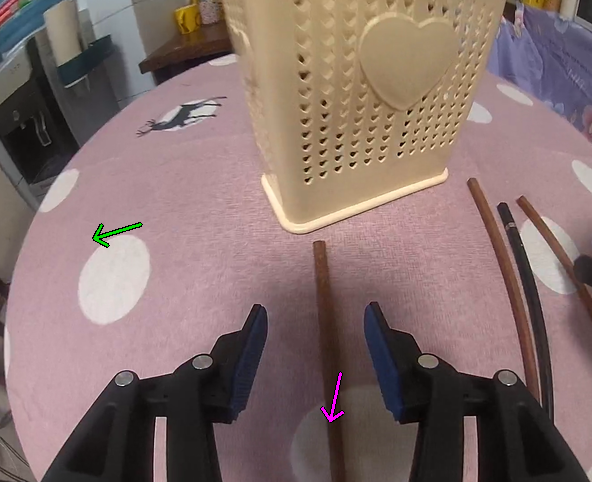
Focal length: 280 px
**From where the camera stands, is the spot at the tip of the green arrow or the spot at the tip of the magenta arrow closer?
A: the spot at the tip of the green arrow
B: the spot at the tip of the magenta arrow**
B: the spot at the tip of the magenta arrow

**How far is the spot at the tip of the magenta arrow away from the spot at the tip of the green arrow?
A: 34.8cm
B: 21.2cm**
B: 21.2cm

